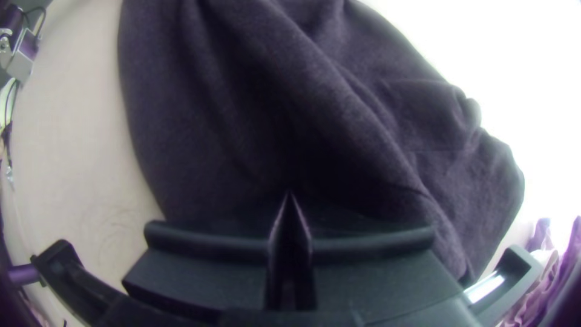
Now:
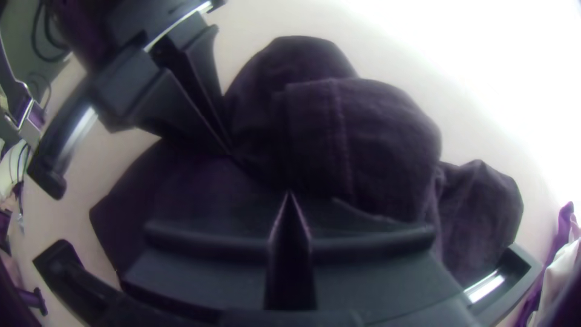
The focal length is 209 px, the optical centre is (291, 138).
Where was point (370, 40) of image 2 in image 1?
[434, 8]
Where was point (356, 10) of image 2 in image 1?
out of view
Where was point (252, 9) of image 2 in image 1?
out of view
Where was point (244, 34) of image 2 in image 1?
out of view
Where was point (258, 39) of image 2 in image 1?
out of view
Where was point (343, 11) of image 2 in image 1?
out of view
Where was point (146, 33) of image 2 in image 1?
out of view
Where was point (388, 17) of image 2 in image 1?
out of view
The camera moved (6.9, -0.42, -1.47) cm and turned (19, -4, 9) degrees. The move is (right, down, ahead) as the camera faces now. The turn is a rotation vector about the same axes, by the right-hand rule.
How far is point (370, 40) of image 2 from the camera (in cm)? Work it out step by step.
In image 1: (434, 8)
Lens distortion: too large to triangulate
Depth by eye ~ 21.6 cm
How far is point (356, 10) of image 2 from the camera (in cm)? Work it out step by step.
In image 1: out of view, so can't triangulate
Depth by eye ~ 25.9 cm
